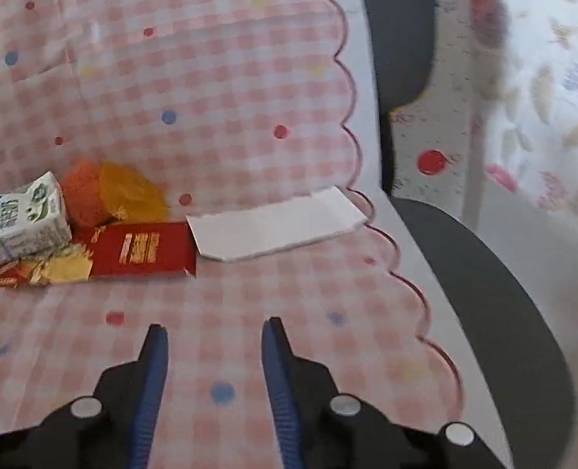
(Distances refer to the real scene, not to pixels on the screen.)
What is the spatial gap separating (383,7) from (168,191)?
311mm

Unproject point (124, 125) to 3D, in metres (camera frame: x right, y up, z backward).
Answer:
(-0.168, 0.116, -0.367)

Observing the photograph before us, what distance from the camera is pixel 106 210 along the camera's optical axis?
35.0cm

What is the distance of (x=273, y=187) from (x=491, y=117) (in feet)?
1.241

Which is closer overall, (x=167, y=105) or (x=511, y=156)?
(x=167, y=105)

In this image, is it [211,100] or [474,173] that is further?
[474,173]

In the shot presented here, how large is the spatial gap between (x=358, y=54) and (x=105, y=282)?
32.4 centimetres

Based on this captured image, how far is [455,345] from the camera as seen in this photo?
24.5 cm

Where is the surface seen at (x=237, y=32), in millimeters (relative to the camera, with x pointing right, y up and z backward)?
(-43, 197, -340)

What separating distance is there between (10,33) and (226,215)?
0.305m

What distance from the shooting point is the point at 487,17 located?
1.507ft

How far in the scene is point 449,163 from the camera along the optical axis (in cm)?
65.9

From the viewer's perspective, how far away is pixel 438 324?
0.263 meters

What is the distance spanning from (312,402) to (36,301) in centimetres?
28.1

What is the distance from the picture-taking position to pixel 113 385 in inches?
3.24

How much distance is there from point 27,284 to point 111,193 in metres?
0.124

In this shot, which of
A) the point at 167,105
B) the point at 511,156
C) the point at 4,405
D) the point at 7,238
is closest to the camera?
the point at 4,405

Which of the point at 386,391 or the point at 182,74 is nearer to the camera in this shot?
the point at 386,391

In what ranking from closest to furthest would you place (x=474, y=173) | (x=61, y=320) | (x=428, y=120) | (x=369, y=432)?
(x=369, y=432), (x=61, y=320), (x=474, y=173), (x=428, y=120)

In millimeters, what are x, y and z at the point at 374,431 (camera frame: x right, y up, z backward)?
(19, -40, -72)

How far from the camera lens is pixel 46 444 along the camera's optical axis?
55 millimetres

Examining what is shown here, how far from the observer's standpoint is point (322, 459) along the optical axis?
0.068m

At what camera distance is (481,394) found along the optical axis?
21.2cm
